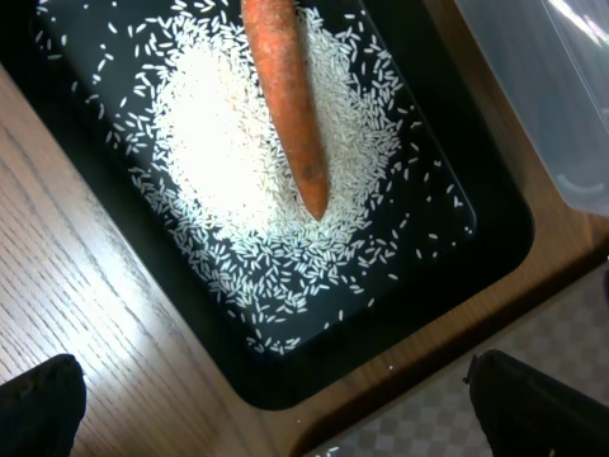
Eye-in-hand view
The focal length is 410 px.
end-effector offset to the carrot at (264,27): 0.5 cm to the left; 7.3 cm up; 15.8 cm forward.
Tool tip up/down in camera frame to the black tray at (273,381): Down.
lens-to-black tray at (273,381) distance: 25.0 cm.
